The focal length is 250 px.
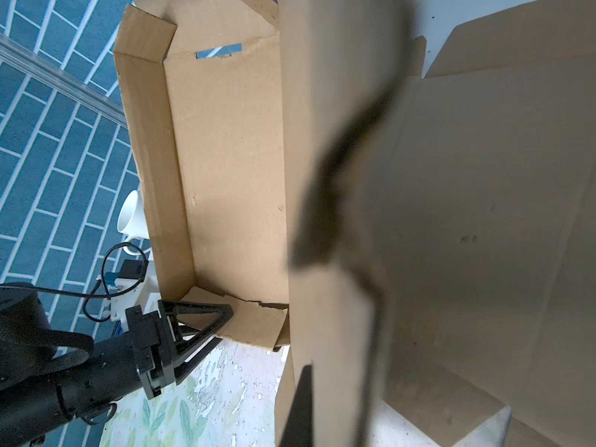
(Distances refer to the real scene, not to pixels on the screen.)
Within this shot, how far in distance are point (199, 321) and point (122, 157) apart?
0.595 meters

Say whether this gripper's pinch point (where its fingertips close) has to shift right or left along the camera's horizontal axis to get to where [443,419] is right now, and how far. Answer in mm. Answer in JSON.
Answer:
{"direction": "right", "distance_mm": 108}

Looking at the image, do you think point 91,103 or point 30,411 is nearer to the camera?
point 30,411

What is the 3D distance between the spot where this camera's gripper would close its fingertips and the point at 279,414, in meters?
0.236

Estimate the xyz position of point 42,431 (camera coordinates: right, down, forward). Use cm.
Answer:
(-21.7, 16.6, 22.4)

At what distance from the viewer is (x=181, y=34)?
10.40 inches

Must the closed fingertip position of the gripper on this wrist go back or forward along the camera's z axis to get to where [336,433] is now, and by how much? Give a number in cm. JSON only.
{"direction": "back", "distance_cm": 2.8}

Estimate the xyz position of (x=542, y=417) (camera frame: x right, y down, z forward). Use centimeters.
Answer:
(16.3, 12.1, 15.1)

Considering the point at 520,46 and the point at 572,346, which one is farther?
the point at 520,46

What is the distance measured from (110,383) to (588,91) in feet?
1.567

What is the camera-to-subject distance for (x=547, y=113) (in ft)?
0.669

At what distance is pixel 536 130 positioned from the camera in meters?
0.205

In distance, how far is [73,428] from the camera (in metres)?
0.546

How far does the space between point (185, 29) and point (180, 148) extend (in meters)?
0.110

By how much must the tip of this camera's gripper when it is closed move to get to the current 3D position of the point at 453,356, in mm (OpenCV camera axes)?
(121, 47, 100)

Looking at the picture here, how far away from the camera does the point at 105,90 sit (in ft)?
2.158

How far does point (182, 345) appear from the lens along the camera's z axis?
260mm

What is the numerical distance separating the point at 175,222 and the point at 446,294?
0.302 meters

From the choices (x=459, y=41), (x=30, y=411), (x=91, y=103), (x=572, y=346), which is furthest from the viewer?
(x=91, y=103)

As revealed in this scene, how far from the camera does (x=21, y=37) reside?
1.835 ft

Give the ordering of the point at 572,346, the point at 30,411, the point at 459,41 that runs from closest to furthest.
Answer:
1. the point at 572,346
2. the point at 30,411
3. the point at 459,41

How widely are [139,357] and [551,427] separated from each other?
0.324 meters

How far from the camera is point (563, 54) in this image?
0.209 metres

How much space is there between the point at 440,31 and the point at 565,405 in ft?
1.189

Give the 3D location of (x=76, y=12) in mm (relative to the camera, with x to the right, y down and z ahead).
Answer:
(-392, -350, 496)

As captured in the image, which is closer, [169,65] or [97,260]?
[169,65]

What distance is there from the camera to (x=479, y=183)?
0.220 meters
